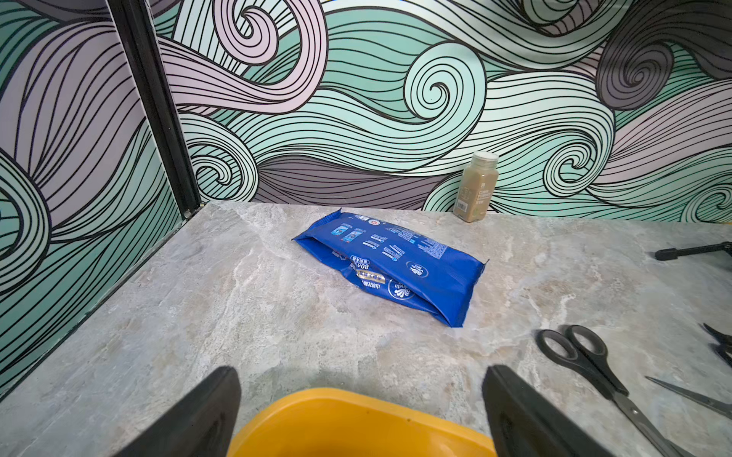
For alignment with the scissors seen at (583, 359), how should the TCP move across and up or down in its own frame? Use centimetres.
right by 20.9 centimetres / down by 11.9 centimetres

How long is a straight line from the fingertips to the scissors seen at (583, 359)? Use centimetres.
26.1 centimetres

